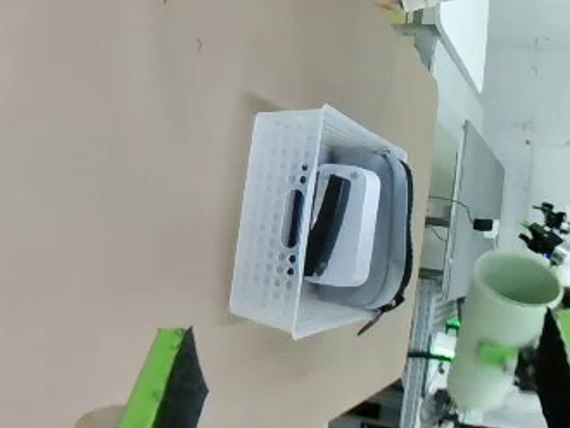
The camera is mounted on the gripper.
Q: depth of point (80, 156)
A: 39.6 centimetres
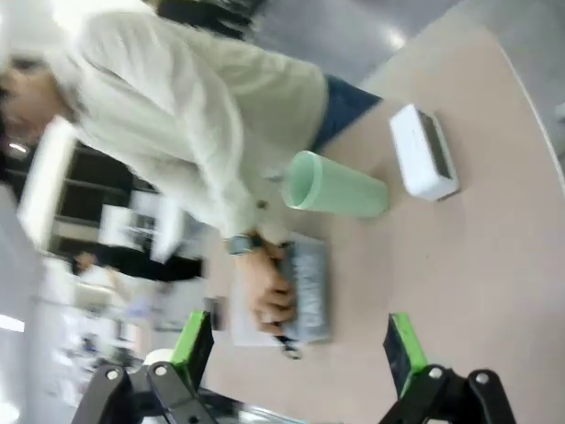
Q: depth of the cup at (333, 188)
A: 41.6 centimetres
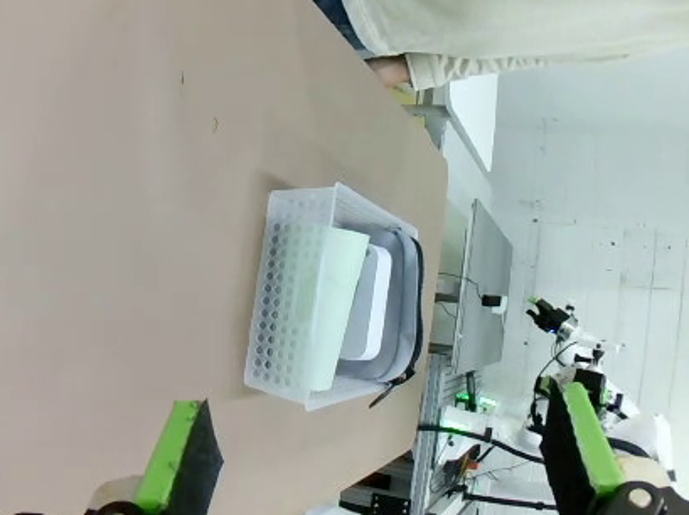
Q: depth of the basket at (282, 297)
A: 57.5 centimetres
